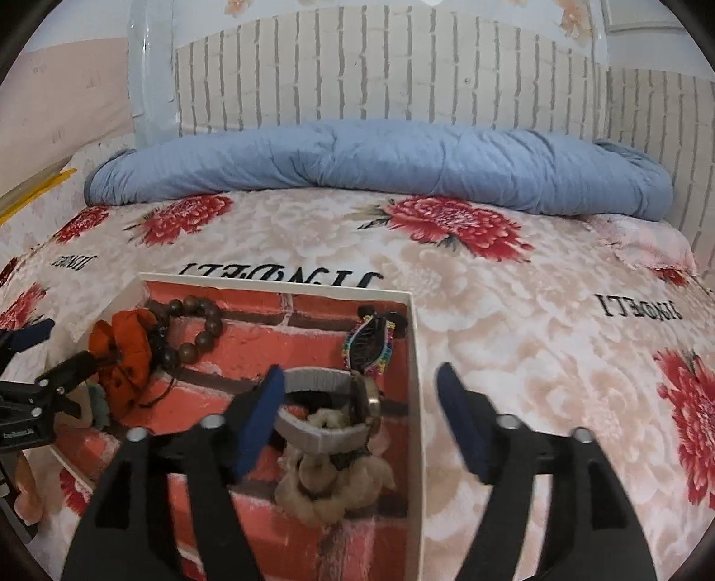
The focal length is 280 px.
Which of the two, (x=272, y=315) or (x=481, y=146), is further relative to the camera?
(x=481, y=146)

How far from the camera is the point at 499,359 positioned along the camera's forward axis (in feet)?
0.708

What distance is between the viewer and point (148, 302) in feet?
0.903

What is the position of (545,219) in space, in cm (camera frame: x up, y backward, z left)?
(16.3, -52.0, -43.1)

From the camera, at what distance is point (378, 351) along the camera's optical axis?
211 mm

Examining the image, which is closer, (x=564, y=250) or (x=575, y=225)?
(x=564, y=250)

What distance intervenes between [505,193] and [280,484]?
0.631 m

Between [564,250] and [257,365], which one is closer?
[257,365]

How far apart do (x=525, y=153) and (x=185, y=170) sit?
0.861 meters

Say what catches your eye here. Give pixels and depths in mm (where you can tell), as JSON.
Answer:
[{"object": "cream scrunchie", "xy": [331, 484], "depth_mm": 129}, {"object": "watch", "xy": [327, 403]}]

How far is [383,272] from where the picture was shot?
0.333 m

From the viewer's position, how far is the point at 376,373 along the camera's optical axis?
205 millimetres

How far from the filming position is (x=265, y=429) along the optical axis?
85mm

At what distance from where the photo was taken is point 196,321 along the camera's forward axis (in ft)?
0.836

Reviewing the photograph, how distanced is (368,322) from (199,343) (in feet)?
0.498

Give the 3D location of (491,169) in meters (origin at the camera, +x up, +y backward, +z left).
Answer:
(0.263, -0.513, -0.289)

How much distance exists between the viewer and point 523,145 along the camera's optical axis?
529 millimetres

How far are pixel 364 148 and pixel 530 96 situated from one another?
75.5 cm
